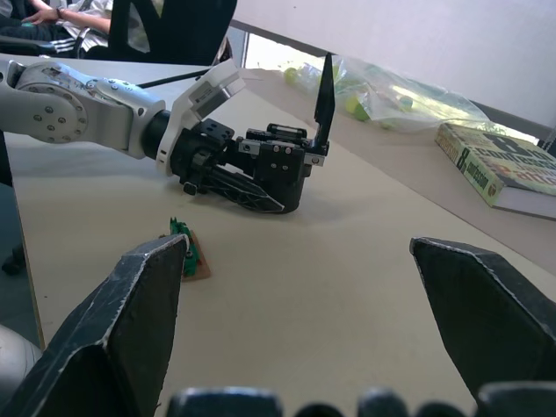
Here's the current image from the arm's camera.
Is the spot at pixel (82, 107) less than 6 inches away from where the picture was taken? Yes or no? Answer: No
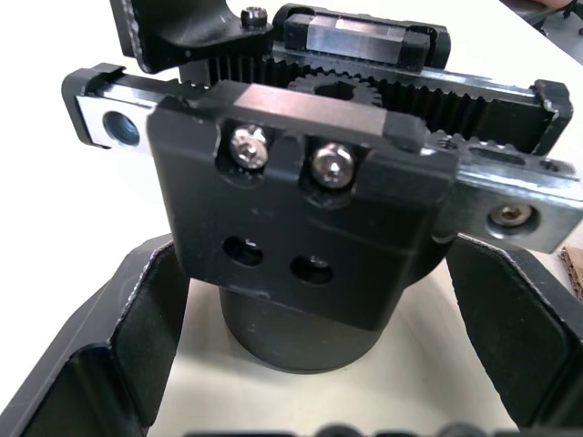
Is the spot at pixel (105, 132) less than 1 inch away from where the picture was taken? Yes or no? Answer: No
